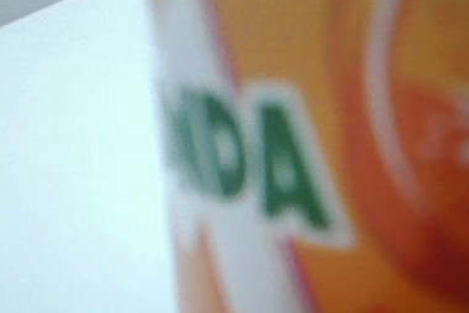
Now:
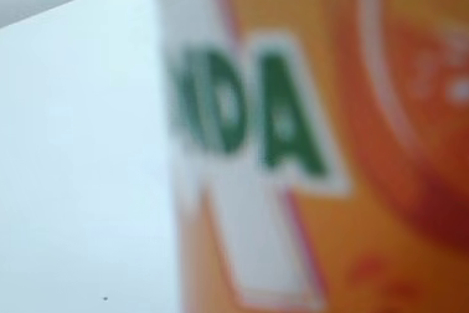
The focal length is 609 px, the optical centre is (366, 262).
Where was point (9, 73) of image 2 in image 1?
[130, 18]
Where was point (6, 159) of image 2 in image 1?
[147, 78]
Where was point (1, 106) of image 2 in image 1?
[132, 41]
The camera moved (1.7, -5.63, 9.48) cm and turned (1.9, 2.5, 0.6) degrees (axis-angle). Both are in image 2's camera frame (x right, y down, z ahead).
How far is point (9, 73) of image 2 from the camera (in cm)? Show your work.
Same point in image 1: (130, 18)
Lens distortion: small
Corrected for the turn = (130, 18) rotated by (-1.9, -2.5, -0.6) degrees = (100, 40)
Parallax in x = 100 − 9 = 91 px
Pixels from centre = 100 − 366 = -266 px
Depth = (focal length × move right − pixels from centre × move ahead) / parallax = (609 × 1.7 − (-266) × 9.48) / 91 = (1035.3 − (-2521.68)) / 91 = 3556.98 / 91 = 39.1 cm
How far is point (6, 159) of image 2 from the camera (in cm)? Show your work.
Same point in image 1: (147, 78)
Lens distortion: too large to triangulate
Depth ≈ 31.4 cm
